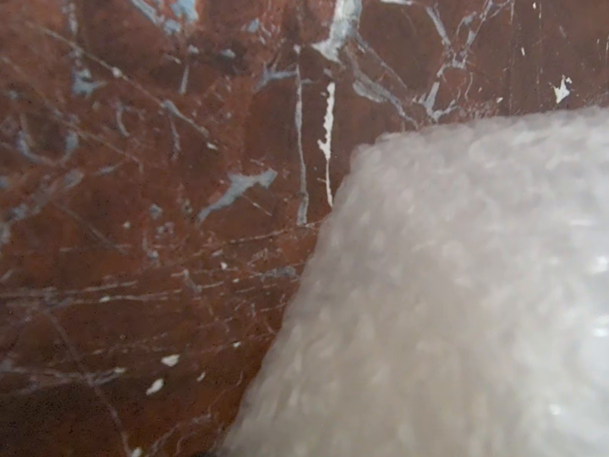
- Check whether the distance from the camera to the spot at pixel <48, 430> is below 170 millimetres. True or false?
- true
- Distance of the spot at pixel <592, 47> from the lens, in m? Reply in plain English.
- The spot at pixel <592, 47> lies at roughly 0.19 metres from the camera.
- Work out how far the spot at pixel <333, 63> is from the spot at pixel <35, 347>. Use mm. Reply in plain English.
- Measured point to point, the spot at pixel <333, 63> and the spot at pixel <35, 347> are 92 millimetres apart.
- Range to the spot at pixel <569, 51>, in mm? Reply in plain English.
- From the lens, the spot at pixel <569, 51> is about 176 millimetres away.
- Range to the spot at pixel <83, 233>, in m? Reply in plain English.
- The spot at pixel <83, 233> lies at roughly 0.09 metres from the camera.
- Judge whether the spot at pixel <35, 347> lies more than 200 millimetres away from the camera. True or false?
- false
